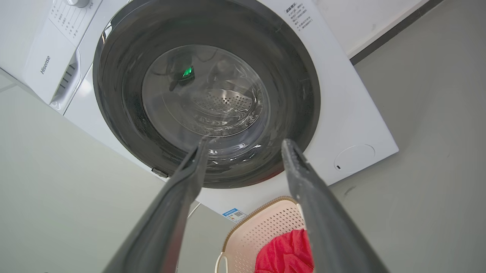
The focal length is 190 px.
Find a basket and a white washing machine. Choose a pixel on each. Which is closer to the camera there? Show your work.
Basket: at (275, 219), depth ≈ 63.8 cm
White washing machine: at (164, 72), depth ≈ 42.6 cm
Compare the depths: 42.6 < 63.8
Closer to the camera: white washing machine
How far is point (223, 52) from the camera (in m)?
0.38
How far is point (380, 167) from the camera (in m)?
0.59
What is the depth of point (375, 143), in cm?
53.2
